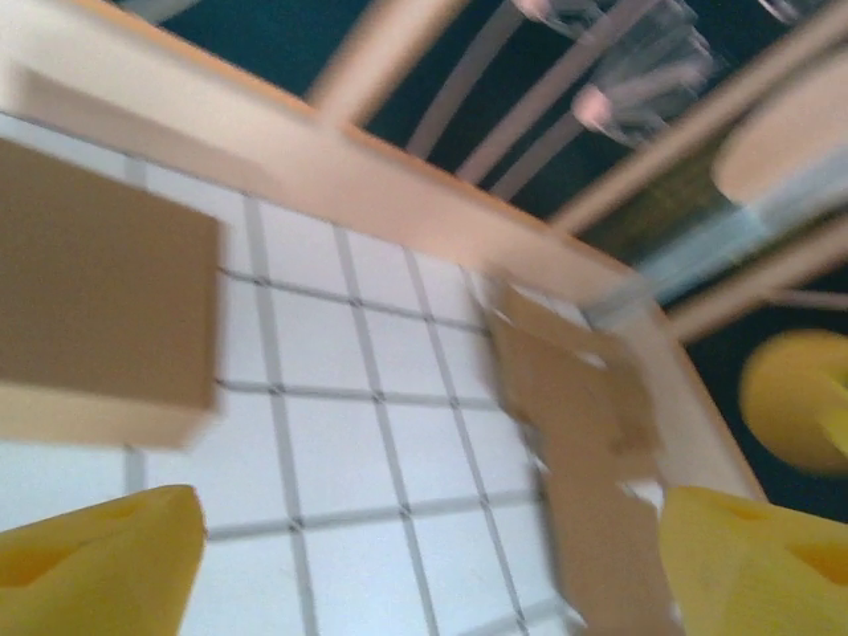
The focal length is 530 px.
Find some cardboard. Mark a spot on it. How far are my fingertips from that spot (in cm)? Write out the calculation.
Where the fingertips would meet: pixel (429, 511), depth ≈ 9.4 cm
Cardboard: pixel (110, 265), depth ≈ 30.2 cm
Ahead = object depth − fingertip depth = 30.2 − 9.4 = 20.8 cm
Right of the fingertips ≈ -18.2 cm
Down from the fingertips ≈ -6.6 cm
Total distance = √(ahead² + right² + down²) = √(20.8² + (-18.2)² + (-6.6)²) = 28.4 cm
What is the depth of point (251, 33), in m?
0.36
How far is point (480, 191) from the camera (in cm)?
57.2
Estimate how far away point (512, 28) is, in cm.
41.2
